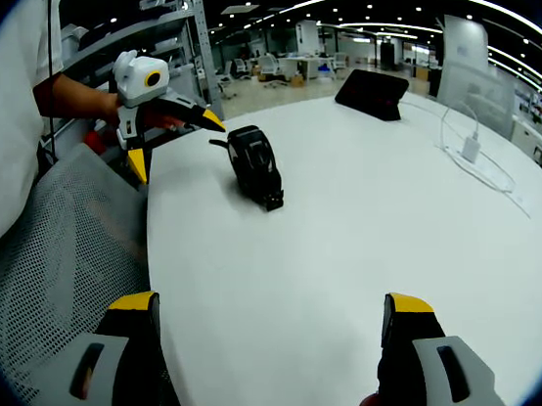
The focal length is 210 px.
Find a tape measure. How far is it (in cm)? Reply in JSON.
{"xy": [258, 165], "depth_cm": 24.3}
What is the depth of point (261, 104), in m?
3.19
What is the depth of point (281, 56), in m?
4.68
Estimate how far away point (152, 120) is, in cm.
28.2
